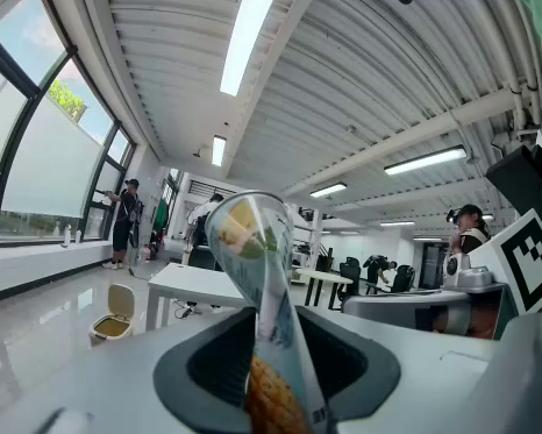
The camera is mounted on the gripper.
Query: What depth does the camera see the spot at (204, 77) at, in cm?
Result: 178.2
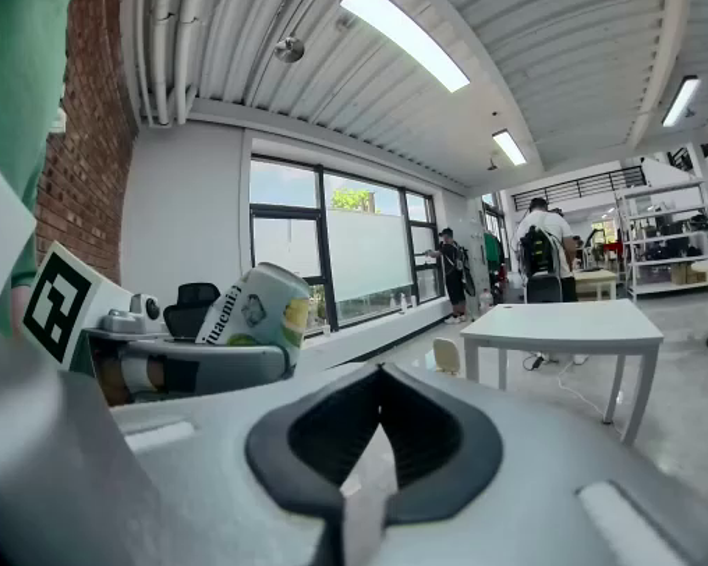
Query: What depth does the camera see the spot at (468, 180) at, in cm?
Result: 392.1
